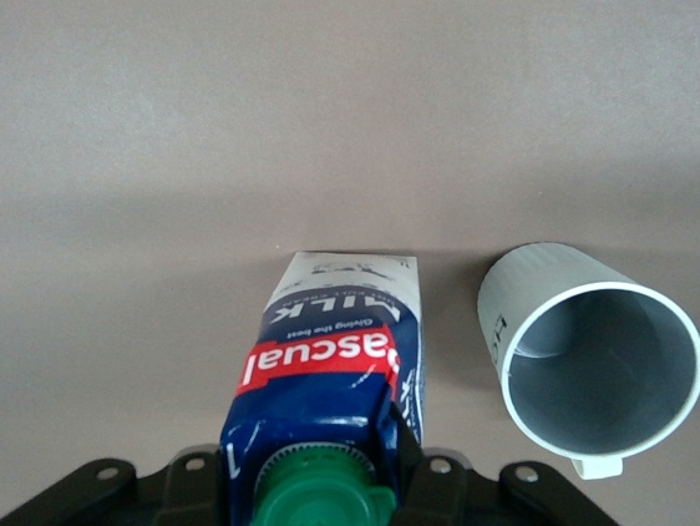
**Question:** How far is the surface at [328, 57] from me, looking through this camera in cm? A rough figure will do. Answer in JSON.
**Answer:** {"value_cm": 27}

**Question:** Please compute the straight-line distance between the surface at [117, 505] and the surface at [11, 281]. Answer in cm. A rough figure will do. Answer in JSON.
**Answer:** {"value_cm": 29}

**Question:** At what distance from the camera does the surface at [11, 281] appear in cm? A rough figure will do. Answer in JSON.
**Answer:** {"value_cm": 33}

**Question:** Is the gap between the camera and the surface at [344, 370] smaller than 26cm? Answer in JSON.
**Answer:** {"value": true}

